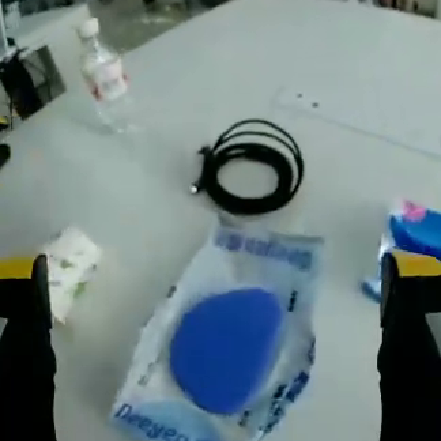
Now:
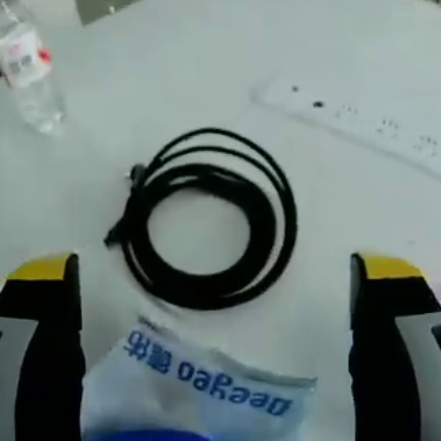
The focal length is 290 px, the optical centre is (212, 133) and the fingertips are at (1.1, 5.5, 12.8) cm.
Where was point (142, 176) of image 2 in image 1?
[210, 150]
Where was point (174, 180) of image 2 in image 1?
[230, 152]
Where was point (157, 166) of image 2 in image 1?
[219, 144]
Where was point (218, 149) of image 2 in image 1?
[257, 132]
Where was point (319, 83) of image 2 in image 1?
[323, 90]
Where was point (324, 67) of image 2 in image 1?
[328, 78]
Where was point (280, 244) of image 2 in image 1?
[296, 183]
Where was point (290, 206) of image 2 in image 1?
[301, 160]
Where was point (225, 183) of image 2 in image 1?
[262, 153]
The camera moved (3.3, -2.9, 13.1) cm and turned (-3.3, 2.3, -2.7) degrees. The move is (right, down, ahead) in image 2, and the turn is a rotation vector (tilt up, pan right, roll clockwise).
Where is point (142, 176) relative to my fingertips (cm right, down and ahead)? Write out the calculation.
Same point in image 1: (210, 150)
Lens distortion: small
Without the rotation = (210, 150) rotated by (3.3, -2.3, 2.7) degrees = (198, 133)
Disparity in x = 198 - 142 = 56 px
Pixels from centre = 198 - 212 = -14 px
Depth = (focal length * move right - pixels from centre * move ahead) / disparity = (290 * 3.3 - (-14) * 13.1) / 56 = (957 - (-183.4)) / 56 = 1140.4 / 56 = 20.4 cm
Right of the camera ~ -5.1 cm
Down from the camera ~ 3.1 cm
Offset = (right, down, depth) - fingertips = (-5.1, 3.1, 20.4) - (1.1, 5.5, 12.8) = (-6.2, -2.4, 7.6) cm
Would closing now pinch that exact spot? no
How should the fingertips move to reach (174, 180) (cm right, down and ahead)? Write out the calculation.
Same point in image 1: (230, 152)
Lens distortion: small
Without the rotation = (230, 152) rotated by (3.3, -2.3, 2.7) degrees = (218, 136)
Disparity in x = 218 - 174 = 44 px
Pixels from centre = 218 - 212 = 6 px
Depth = (focal length * move right - pixels from centre * move ahead) / disparity = (290 * 3.3 - 6 * 13.1) / 44 = (957 - 78.6) / 44 = 878.4 / 44 = 20.0 cm
Right of the camera = (x - centre x) * depth / focal length = (174 - 212) * 20.0 / 290 = -2.6 cm
Down from the camera = (y - centre y) * depth / focal length = (180 - 133) * 20.0 / 290 = 3.2 cm
Offset = (right, down, depth) - fingertips = (-2.6, 3.2, 20.0) - (1.1, 5.5, 12.8) = (-3.7, -2.3, 7.2) cm
Would closing now pinch that exact spot? no
